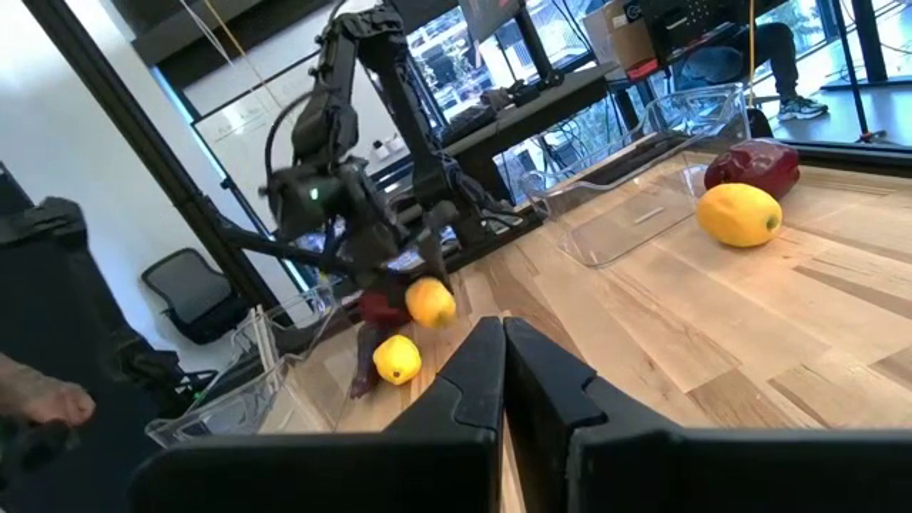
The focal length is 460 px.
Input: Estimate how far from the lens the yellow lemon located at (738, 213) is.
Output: 16 inches
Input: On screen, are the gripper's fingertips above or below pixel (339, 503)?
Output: above
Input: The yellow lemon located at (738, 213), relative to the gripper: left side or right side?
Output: right
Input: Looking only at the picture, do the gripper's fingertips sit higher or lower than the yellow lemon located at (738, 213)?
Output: lower
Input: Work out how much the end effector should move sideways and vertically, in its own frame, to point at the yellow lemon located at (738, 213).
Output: right: 9 inches / down: 2 inches
